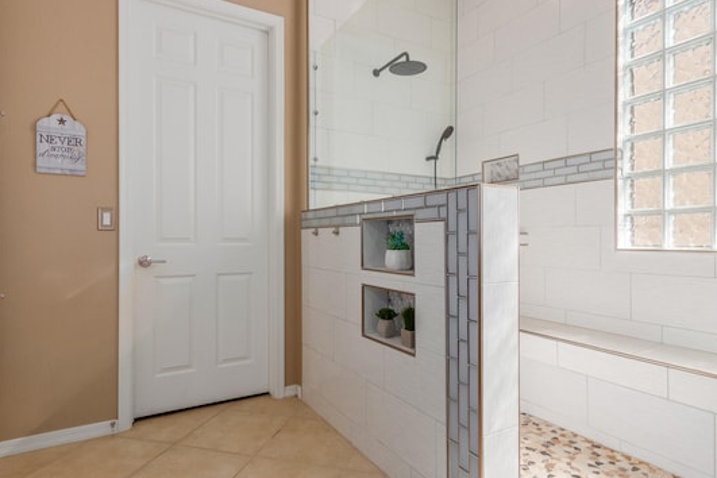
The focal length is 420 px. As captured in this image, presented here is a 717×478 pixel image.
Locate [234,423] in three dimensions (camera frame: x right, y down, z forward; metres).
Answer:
(-0.66, 0.98, 2.22)

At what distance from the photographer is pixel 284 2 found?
2.59 metres

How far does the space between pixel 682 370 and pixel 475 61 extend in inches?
92.0

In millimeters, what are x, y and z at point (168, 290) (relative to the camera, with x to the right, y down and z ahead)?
(-1050, 287, 2314)

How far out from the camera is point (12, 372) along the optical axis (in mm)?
1895

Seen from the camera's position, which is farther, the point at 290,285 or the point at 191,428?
the point at 290,285

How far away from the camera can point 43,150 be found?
195cm

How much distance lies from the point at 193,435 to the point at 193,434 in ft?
0.05

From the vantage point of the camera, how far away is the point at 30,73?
6.35 feet

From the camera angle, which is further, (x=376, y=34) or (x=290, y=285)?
(x=290, y=285)

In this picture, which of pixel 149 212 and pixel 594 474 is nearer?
pixel 594 474

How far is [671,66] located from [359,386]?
7.10 feet

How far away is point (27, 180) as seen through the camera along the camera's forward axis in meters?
1.93

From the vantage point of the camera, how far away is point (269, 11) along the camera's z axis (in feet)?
8.35

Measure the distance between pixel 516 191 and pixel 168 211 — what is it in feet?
6.00

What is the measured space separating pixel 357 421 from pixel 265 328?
0.90 metres

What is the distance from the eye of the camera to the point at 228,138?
2.48 m

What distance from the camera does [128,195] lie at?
216 cm

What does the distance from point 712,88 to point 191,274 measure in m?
2.75

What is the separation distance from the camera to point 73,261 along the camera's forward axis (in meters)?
2.02

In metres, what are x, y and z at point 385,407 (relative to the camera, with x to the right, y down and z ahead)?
(0.11, 0.70, 1.76)

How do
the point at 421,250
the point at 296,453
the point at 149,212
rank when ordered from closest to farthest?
the point at 421,250
the point at 296,453
the point at 149,212

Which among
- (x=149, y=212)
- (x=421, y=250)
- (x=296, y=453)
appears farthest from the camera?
(x=149, y=212)
